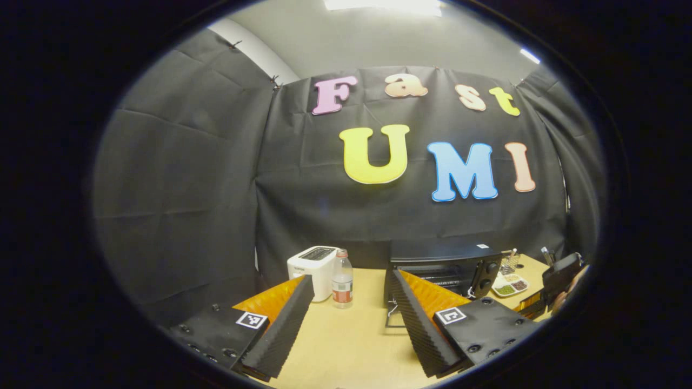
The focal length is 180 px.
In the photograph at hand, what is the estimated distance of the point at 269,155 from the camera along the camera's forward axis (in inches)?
35.35

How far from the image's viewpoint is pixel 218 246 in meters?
0.59

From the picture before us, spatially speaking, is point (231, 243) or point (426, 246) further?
point (231, 243)

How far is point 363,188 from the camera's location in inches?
31.37

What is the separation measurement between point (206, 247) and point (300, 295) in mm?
733

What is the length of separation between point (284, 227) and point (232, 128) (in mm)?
695

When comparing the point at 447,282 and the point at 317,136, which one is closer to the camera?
the point at 447,282

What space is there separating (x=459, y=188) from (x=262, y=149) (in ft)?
3.58

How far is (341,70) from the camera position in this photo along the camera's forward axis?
1.00m

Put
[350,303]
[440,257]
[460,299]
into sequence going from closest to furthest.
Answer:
[460,299] → [440,257] → [350,303]

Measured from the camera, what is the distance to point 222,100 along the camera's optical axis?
2.090ft

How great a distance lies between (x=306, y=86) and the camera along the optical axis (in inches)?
39.49

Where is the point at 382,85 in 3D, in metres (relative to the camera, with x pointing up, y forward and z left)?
(0.816, 0.873, -0.233)

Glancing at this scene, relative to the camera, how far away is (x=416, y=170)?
2.457 feet

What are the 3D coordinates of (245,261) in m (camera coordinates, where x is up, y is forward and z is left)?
(-0.369, 0.712, 0.511)

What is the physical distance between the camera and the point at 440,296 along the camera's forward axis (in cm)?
8.6

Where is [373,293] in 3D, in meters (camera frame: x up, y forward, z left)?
(-0.409, 0.555, -0.105)

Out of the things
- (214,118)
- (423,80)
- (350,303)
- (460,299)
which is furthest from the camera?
(423,80)

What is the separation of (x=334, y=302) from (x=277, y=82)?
185.1 centimetres

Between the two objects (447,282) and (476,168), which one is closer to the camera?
(447,282)

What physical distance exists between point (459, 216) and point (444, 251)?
1.120ft

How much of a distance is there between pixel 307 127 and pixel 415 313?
106.2 centimetres

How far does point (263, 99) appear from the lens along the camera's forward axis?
0.94 metres
